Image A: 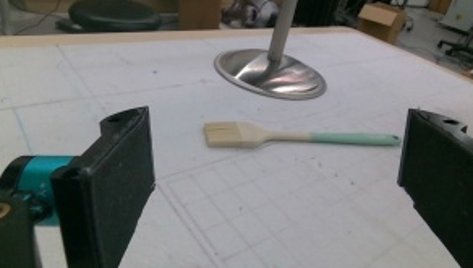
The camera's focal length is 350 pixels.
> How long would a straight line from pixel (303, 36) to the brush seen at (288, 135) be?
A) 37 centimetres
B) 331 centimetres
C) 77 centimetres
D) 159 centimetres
A) 37 centimetres
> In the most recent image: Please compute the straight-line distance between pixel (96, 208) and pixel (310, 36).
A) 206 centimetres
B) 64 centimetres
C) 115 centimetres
B) 64 centimetres
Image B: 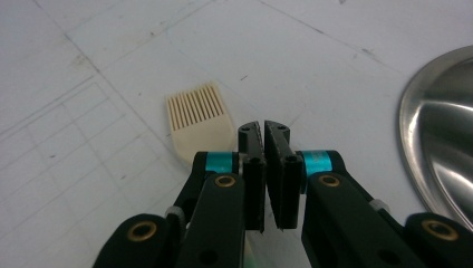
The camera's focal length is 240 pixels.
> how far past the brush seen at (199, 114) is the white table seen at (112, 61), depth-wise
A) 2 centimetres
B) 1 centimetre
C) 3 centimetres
C) 3 centimetres
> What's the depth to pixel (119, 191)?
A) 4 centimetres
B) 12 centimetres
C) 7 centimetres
B) 12 centimetres
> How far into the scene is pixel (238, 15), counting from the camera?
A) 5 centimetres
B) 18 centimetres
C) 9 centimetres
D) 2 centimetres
B) 18 centimetres
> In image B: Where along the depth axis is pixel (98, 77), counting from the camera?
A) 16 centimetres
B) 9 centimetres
A) 16 centimetres
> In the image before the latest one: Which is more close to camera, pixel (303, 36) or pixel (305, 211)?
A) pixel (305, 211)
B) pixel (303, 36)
A) pixel (305, 211)
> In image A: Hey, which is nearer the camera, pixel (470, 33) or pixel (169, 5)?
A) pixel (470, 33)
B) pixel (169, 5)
B) pixel (169, 5)
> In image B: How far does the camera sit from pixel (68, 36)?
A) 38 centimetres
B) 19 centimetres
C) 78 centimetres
B) 19 centimetres
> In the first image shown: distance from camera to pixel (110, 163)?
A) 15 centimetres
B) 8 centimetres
B) 8 centimetres
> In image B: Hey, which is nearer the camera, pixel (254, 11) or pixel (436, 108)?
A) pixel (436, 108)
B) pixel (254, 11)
A) pixel (436, 108)
